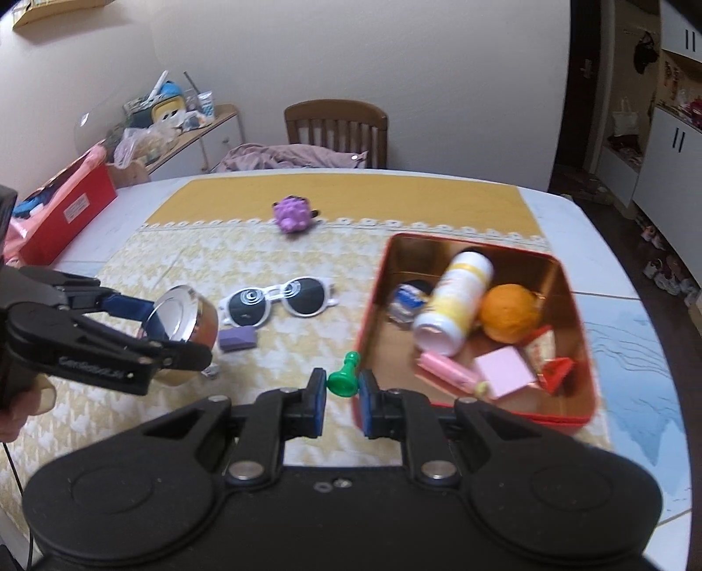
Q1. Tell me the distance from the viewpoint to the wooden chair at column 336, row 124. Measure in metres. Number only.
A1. 1.089

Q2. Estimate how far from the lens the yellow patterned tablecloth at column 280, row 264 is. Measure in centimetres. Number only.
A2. 40.1

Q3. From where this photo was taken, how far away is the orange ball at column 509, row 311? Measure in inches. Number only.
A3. 9.8

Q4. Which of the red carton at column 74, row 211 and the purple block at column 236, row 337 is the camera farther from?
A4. red carton

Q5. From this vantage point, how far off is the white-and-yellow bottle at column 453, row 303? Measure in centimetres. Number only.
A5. 26.2

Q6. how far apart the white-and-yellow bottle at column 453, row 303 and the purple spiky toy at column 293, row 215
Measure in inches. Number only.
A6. 9.8

